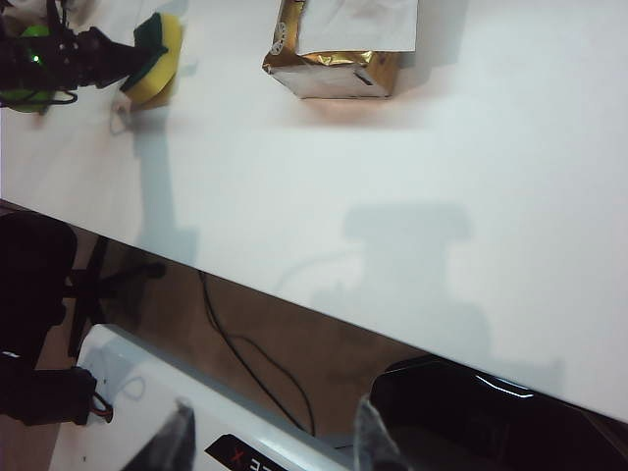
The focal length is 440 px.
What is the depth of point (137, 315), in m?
1.846
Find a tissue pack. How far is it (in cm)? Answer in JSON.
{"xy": [326, 74], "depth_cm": 33.5}
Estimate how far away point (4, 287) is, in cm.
150.7
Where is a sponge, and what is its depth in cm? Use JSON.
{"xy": [158, 34], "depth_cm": 53.8}
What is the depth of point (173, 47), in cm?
54.4
